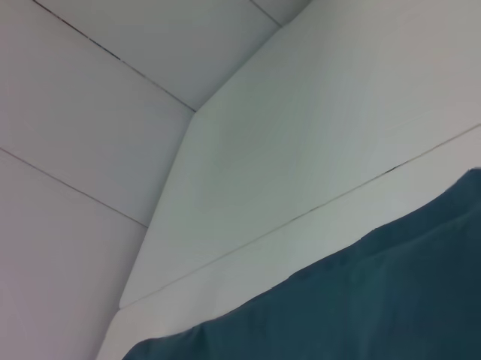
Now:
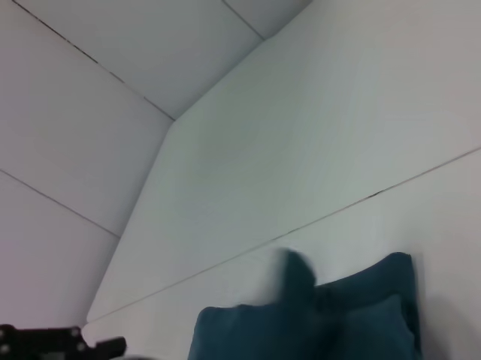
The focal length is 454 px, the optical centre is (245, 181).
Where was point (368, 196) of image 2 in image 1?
[386, 172]
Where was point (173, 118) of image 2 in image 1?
[195, 110]
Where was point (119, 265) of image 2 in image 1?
[147, 254]
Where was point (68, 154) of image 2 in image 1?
[94, 148]
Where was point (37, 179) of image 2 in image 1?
[67, 173]
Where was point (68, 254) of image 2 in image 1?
[99, 244]
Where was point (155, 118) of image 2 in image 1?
[176, 111]
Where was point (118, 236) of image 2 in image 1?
[146, 226]
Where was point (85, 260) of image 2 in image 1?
[115, 250]
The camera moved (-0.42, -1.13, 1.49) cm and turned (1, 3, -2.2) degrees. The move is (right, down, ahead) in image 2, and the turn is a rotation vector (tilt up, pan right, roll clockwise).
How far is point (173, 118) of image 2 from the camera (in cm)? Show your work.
In image 1: (195, 110)
Lens distortion: small
Without the rotation = (195, 110) rotated by (-1, -3, 2.2) degrees = (174, 115)
Disparity in y = 115 - 118 = -3 px, too small to triangulate
Estimated depth ≈ 127.2 cm
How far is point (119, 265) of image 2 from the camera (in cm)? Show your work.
In image 1: (147, 254)
Lens distortion: small
Without the rotation = (147, 254) rotated by (-1, -3, 2.2) degrees = (119, 259)
Disparity in y = 259 - 265 = -6 px, too small to triangulate
Estimated depth ≈ 93.4 cm
